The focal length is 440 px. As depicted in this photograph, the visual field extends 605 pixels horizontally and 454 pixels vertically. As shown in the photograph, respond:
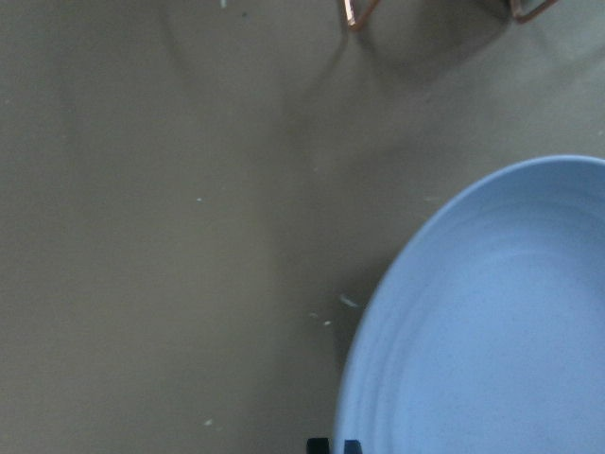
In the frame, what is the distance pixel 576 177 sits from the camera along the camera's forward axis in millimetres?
194

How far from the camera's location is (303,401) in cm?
18.7

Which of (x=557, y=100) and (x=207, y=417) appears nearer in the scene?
(x=207, y=417)

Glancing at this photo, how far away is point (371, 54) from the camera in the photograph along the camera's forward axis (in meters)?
0.20

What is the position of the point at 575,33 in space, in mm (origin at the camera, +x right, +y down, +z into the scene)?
(143, -102, 228)

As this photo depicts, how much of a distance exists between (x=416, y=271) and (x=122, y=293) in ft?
0.40

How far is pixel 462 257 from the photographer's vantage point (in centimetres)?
19.4

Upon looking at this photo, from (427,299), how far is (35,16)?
199 mm

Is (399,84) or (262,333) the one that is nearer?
(262,333)

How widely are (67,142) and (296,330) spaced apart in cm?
12.1

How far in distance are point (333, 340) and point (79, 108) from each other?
143 mm

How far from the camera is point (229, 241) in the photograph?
0.18 metres

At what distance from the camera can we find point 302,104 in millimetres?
196

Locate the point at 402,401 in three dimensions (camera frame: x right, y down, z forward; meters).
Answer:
(0.041, 0.072, 0.182)

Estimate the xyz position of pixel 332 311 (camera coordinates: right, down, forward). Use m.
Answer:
(0.013, 0.036, 0.192)

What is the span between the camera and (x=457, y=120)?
0.692 ft

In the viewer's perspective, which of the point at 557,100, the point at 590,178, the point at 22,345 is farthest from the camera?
the point at 557,100

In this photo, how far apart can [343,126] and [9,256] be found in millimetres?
146

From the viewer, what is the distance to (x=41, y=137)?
0.17 meters

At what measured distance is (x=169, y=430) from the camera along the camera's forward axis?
17.6cm

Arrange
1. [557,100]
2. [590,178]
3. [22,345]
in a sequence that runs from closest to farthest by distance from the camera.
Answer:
[22,345]
[590,178]
[557,100]

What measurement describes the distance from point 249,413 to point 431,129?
152 millimetres

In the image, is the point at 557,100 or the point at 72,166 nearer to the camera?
the point at 72,166
